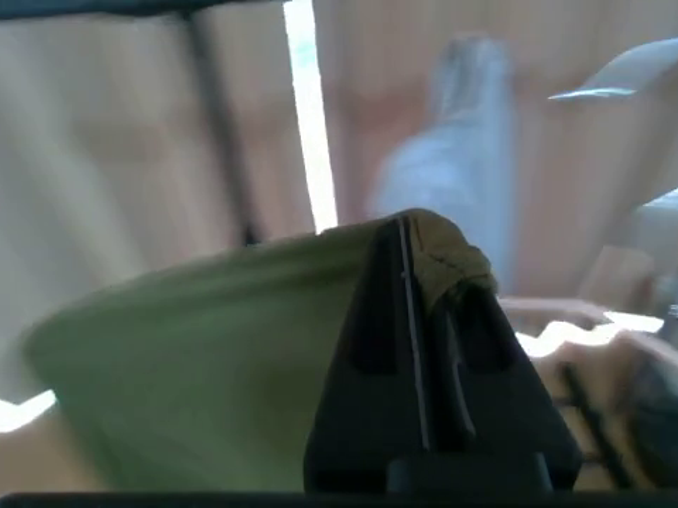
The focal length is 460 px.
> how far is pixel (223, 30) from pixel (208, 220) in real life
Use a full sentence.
Going straight from pixel (208, 220) to pixel (223, 30) covers 34.2 cm.
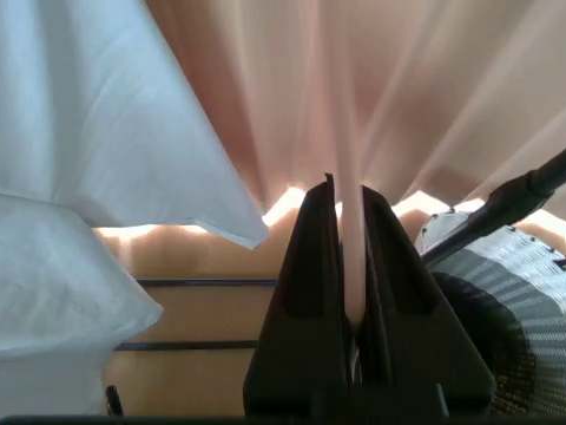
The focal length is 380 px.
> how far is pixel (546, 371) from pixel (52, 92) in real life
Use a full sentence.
Going straight from pixel (52, 92) to pixel (546, 371) covers 94.1 cm.
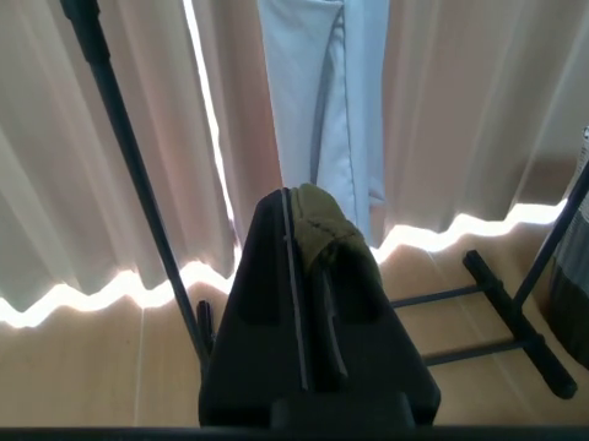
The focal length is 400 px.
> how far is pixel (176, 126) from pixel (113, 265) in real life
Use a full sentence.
Going straight from pixel (113, 265) to pixel (176, 126) covers 42.9 cm.
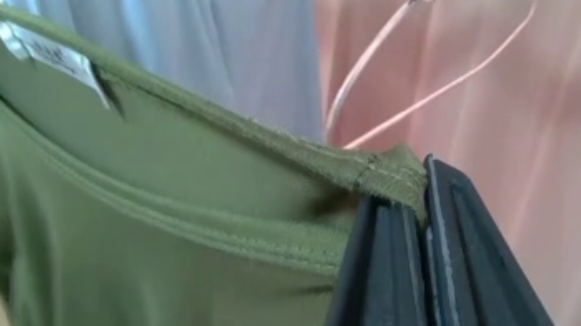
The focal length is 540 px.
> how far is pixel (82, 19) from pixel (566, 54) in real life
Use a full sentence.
Going straight from pixel (566, 54) to pixel (82, 19) covers 51.4 cm.
